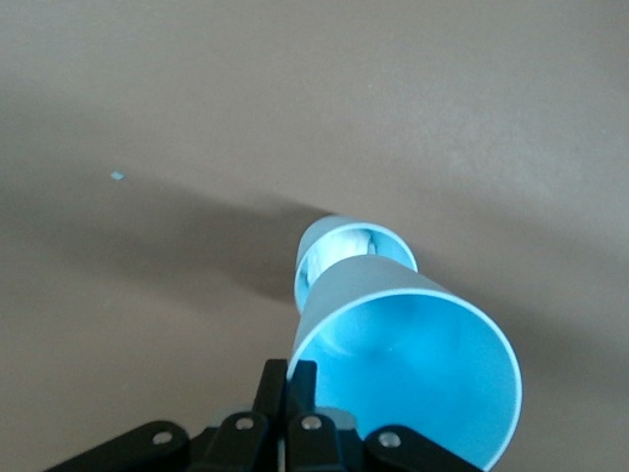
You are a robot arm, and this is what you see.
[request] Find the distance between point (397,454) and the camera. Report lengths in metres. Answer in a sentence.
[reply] Point (397,454) sits 0.106 metres from the camera.
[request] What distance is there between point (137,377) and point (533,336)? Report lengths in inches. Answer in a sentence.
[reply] The segment joining point (137,377) and point (533,336) has a length of 13.1 inches.
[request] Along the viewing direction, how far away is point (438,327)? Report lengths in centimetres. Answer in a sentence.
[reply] The estimated depth of point (438,327) from the camera is 21.0 centimetres.
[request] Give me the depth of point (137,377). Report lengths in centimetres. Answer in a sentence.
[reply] The depth of point (137,377) is 37.1 centimetres.
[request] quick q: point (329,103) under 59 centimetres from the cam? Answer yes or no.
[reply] Yes.
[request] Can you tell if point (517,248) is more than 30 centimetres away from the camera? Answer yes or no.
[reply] Yes.
